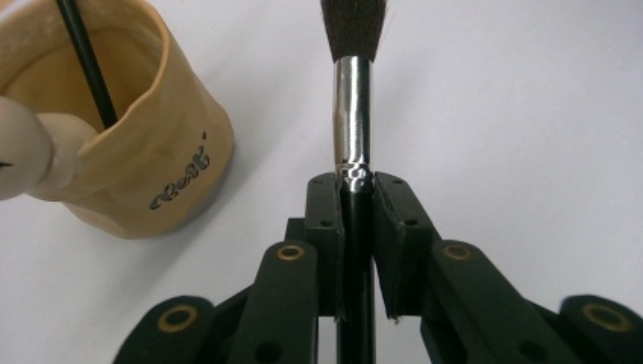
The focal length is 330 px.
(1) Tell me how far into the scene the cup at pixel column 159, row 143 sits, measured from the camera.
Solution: 0.118 m.
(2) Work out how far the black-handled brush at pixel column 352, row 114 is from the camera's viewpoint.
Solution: 0.090 m.
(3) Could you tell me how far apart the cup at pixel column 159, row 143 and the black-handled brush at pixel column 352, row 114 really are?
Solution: 0.073 m.
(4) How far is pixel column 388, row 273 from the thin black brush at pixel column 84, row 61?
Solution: 0.134 m.
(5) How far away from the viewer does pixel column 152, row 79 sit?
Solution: 0.156 m.
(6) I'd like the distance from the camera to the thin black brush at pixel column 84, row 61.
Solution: 0.123 m.
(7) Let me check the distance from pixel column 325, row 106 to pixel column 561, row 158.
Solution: 0.130 m.
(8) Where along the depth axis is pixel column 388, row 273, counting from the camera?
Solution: 0.078 m.
